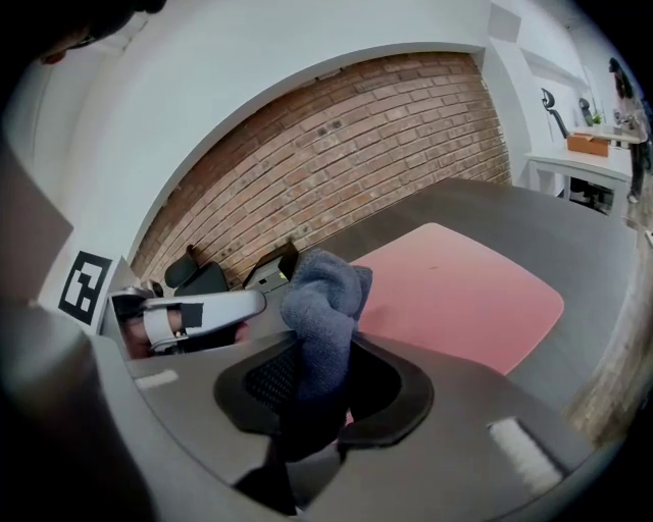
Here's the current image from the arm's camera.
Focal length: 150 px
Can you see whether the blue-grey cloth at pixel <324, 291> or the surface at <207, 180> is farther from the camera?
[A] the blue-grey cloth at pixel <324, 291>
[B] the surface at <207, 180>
[B] the surface at <207, 180>
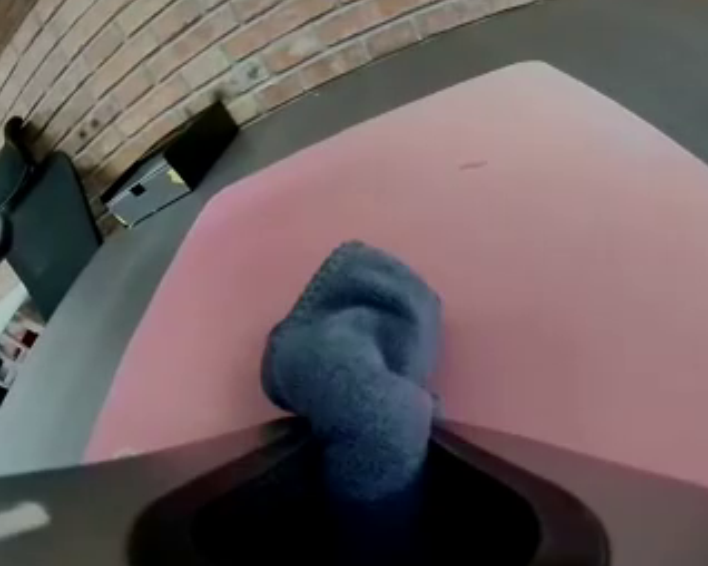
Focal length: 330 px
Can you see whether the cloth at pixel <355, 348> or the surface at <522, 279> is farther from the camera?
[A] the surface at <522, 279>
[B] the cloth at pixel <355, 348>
[A] the surface at <522, 279>
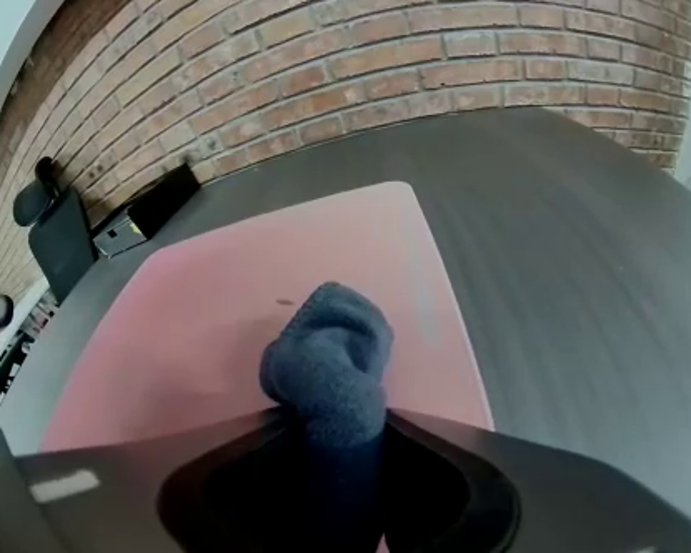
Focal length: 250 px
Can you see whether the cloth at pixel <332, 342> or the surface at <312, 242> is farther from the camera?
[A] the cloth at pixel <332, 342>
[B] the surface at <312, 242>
[B] the surface at <312, 242>
